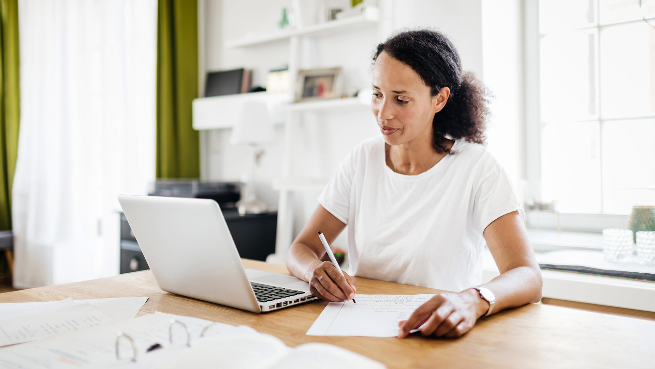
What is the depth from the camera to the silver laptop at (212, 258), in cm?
92.3
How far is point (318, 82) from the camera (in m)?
2.568
